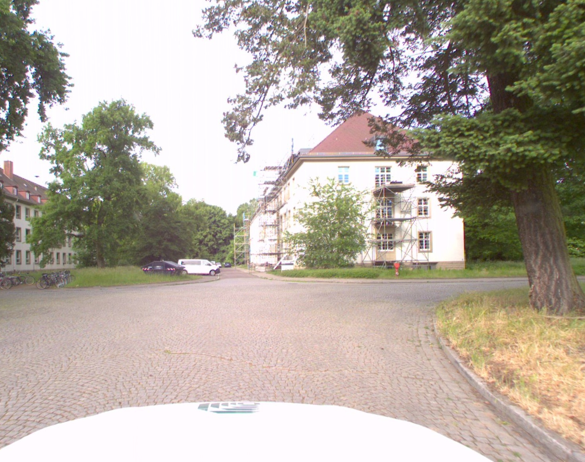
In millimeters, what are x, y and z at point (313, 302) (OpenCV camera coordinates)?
(617, 2520, 13689)

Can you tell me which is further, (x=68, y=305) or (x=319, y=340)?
(x=68, y=305)

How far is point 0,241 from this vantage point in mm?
28401

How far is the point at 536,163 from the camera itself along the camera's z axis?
6.86 meters

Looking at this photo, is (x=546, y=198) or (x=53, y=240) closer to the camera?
(x=546, y=198)

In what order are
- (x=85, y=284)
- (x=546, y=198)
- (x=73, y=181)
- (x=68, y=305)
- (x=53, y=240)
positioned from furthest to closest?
(x=73, y=181) → (x=53, y=240) → (x=85, y=284) → (x=68, y=305) → (x=546, y=198)

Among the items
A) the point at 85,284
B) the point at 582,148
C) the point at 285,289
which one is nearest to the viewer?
the point at 582,148

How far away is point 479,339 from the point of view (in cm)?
640

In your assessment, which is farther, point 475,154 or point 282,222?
point 282,222

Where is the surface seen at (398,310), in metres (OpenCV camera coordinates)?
(3.09, 2.41, 12.29)

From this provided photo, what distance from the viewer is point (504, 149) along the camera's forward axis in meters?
6.12

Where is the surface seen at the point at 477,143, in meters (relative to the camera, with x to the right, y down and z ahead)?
(2.61, -1.24, 6.33)

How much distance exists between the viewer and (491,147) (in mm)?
6369

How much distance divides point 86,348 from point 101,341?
1.92 feet

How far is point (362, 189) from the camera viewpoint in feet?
138

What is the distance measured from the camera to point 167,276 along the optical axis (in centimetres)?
3031

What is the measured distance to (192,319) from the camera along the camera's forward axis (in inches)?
373

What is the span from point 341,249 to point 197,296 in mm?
21131

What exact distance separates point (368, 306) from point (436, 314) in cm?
384

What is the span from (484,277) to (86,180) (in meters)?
39.3

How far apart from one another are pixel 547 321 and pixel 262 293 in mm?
11769

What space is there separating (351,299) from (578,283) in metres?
8.12

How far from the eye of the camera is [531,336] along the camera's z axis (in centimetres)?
612
